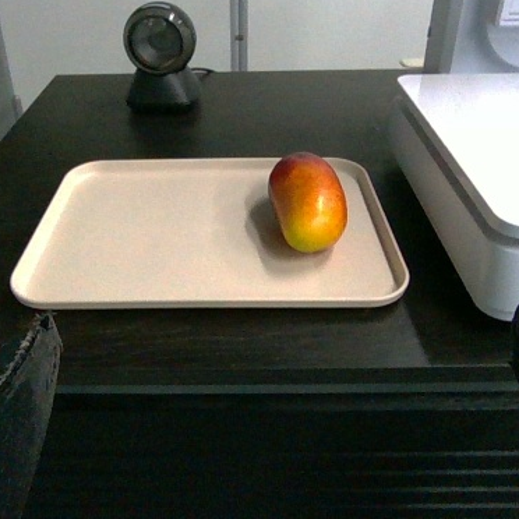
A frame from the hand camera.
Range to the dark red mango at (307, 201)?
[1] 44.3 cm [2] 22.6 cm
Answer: 1
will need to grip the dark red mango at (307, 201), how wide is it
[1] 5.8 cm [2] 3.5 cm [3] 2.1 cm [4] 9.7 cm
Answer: 1
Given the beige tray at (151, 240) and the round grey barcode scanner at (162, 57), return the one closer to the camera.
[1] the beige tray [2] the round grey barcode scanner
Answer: 1
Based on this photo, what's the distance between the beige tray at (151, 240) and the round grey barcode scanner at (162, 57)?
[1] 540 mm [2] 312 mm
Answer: 2
